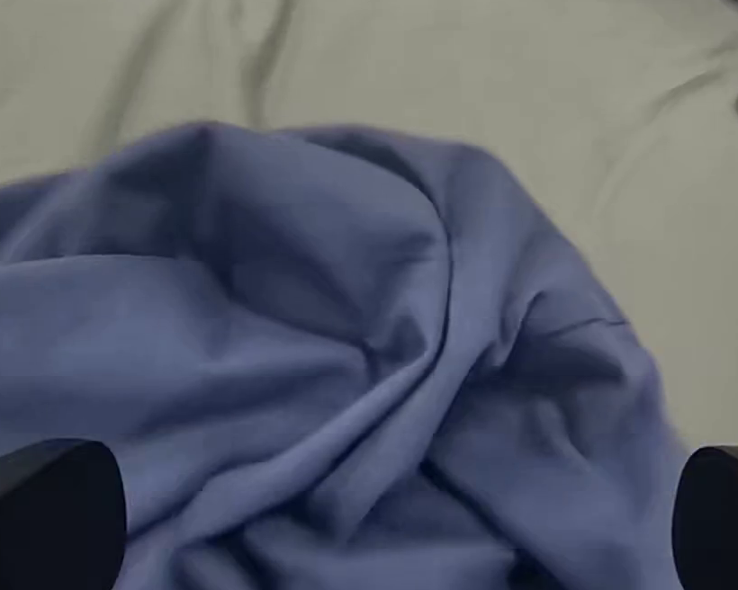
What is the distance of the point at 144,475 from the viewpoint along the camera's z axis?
0.117 m

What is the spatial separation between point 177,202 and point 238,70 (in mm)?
108

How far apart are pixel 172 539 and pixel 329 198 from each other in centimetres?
9.8

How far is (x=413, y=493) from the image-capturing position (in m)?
0.133

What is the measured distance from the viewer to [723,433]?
0.590ft

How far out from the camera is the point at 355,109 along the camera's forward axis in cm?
22.0

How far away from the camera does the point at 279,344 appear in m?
0.129

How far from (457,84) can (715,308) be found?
0.178 meters

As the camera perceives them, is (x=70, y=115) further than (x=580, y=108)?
No

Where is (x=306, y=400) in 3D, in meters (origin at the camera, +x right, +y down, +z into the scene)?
(-0.016, 0.027, 0.128)

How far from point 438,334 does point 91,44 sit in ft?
0.695

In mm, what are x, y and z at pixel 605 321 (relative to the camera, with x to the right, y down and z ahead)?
(65, 9, 133)

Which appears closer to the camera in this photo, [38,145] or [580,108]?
[38,145]

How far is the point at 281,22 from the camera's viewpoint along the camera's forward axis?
0.242m

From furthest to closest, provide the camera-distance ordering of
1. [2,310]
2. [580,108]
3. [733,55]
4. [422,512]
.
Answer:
[733,55] > [580,108] > [422,512] > [2,310]

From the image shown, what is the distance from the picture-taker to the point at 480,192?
0.141m

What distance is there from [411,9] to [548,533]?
0.950 ft

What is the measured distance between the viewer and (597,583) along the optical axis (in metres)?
0.112

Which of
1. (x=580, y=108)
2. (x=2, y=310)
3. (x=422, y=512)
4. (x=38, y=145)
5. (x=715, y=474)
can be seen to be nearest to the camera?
(x=715, y=474)

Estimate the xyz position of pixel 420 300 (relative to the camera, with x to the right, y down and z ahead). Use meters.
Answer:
(0.013, 0.002, 0.125)

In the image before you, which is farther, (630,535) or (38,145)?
(38,145)

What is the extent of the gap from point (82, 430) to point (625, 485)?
0.464 ft

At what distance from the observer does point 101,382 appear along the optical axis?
0.113 meters
